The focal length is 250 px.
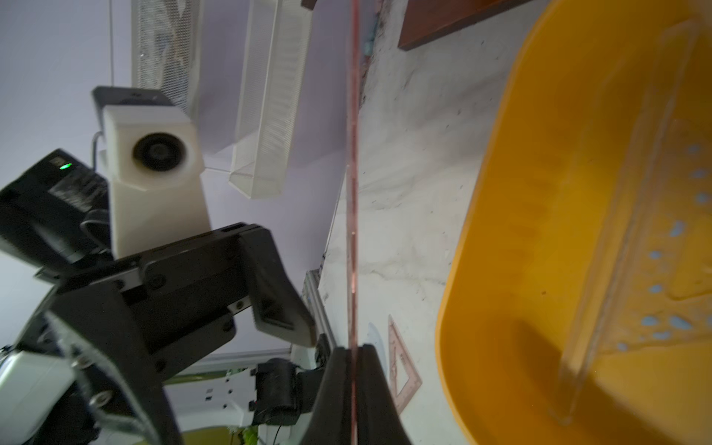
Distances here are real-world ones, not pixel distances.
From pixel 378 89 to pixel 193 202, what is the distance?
393 millimetres

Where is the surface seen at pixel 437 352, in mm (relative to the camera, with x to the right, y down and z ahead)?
(58, 85, 170)

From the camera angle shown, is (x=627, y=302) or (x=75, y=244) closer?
(x=627, y=302)

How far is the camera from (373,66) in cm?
48.0

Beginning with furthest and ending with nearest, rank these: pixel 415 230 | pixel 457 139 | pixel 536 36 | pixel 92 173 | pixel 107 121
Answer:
pixel 415 230 > pixel 457 139 > pixel 92 173 > pixel 536 36 > pixel 107 121

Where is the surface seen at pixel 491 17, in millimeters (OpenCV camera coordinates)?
(136, -181, 242)

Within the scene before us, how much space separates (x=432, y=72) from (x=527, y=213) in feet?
0.738

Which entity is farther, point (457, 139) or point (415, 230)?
point (415, 230)

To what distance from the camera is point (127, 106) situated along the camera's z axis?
0.116 m

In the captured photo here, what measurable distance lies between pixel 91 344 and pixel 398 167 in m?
0.335

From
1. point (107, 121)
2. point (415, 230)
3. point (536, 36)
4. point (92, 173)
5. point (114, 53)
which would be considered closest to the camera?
point (107, 121)

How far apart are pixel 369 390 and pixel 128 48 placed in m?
0.664

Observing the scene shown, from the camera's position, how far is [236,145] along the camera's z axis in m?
0.532

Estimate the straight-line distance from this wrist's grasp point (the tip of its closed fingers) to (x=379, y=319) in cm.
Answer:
28.7

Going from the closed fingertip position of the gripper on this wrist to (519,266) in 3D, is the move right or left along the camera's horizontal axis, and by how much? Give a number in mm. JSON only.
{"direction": "right", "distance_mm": 118}

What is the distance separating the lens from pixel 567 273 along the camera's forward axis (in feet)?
0.527

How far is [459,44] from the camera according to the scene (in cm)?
27.7

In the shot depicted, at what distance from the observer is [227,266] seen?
0.161 m

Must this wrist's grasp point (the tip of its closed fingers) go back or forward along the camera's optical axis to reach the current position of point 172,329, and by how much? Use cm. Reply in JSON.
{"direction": "forward", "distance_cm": 5.4}

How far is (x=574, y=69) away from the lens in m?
0.147

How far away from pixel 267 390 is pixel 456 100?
48.1cm

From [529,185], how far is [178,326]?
238mm

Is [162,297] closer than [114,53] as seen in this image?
Yes

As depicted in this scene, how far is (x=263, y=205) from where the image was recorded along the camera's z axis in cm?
63.4

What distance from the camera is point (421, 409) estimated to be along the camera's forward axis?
0.893ft

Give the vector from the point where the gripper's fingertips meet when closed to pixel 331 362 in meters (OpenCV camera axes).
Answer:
(-0.007, -0.006, -0.012)

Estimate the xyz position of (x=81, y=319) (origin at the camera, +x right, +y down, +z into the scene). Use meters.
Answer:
(-0.110, 0.038, 0.101)
